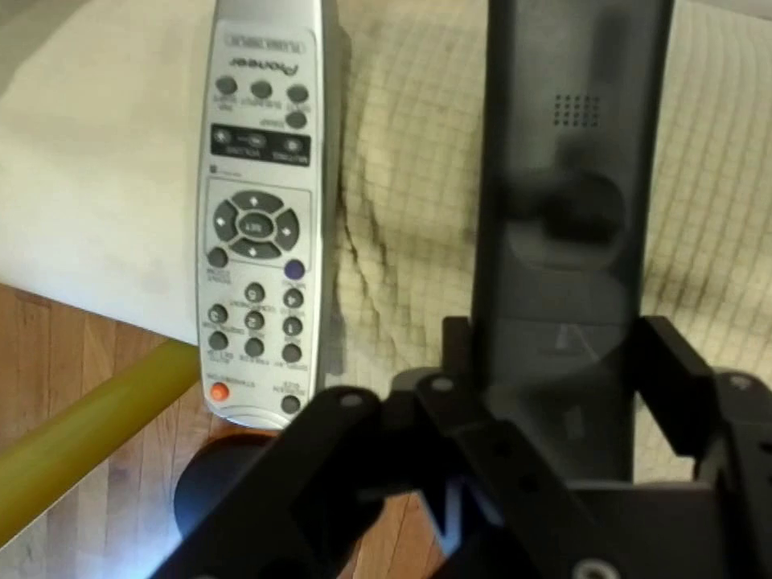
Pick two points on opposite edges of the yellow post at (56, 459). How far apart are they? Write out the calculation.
Real size ~ 6.2 cm
Opposite edges: (33, 430), (76, 483)
Apparent size = sqrt((76 - 33)**2 + (483 - 430)**2) = 68 px
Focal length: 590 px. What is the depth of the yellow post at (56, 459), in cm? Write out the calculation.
Distance from the camera = focal length * real size / apparent size = 590 * 6.2 / 68 = 53.8 cm
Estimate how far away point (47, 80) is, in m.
0.227
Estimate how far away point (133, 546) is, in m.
1.290
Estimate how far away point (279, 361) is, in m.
0.218
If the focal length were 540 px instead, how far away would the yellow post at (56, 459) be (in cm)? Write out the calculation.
Distance from the camera = focal length * real size / apparent size = 540 * 6.2 / 68 = 49.2 cm
